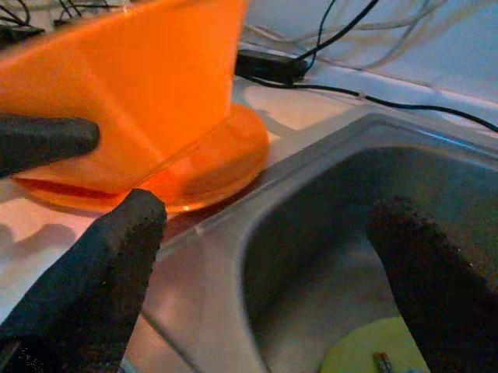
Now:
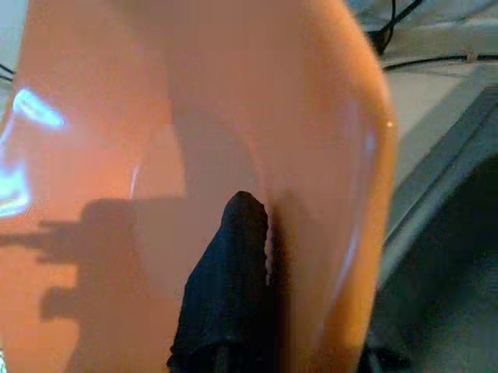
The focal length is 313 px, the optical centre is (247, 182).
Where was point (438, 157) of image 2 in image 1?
[331, 143]
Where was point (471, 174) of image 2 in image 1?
[351, 158]
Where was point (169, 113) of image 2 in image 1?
out of view
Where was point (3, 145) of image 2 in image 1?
out of view
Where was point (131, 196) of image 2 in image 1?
hidden
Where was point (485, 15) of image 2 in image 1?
[374, 68]
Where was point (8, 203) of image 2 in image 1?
out of view
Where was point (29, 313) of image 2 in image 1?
out of view
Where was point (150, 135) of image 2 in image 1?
out of view
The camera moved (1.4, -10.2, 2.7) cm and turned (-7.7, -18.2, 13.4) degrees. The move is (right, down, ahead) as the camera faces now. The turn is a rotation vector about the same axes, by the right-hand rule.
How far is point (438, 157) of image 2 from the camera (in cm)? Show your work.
In image 1: (331, 143)
Lens distortion: small
With the camera's turn undone = (331, 143) rotated by (7.7, 18.2, -13.4) degrees = (436, 55)
Parallax in y = 55 − 157 = -102 px
Pixels from centre = 55 − 182 = -127 px
Depth = (focal length × move down − pixels from centre × move ahead) / parallax = (313 × (-10.2) − (-127) × 2.7) / (-102) = (-3192.6 − (-342.9)) / (-102) = -2849.7 / (-102) = 27.9 cm
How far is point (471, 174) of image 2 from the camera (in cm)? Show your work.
In image 1: (351, 158)
Lens distortion: small
With the camera's turn undone = (351, 158) rotated by (7.7, 18.2, -13.4) degrees = (467, 65)
Parallax in y = 65 − 174 = -109 px
Pixels from centre = 65 − 182 = -117 px
Depth = (focal length × move down − pixels from centre × move ahead) / parallax = (313 × (-10.2) − (-117) × 2.7) / (-109) = (-3192.6 − (-315.9)) / (-109) = -2876.7 / (-109) = 26.4 cm
